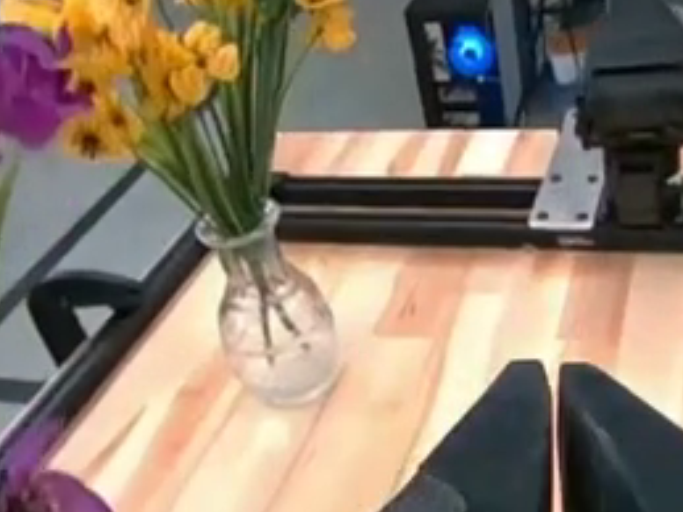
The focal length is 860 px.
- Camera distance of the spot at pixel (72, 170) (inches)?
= 117.1
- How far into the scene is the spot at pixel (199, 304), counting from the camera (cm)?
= 69.7
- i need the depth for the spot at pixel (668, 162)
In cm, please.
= 59.3
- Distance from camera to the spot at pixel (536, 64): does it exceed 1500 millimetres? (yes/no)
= Yes.
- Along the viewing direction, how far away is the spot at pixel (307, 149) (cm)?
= 86.2
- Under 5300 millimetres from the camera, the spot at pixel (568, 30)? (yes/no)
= Yes.
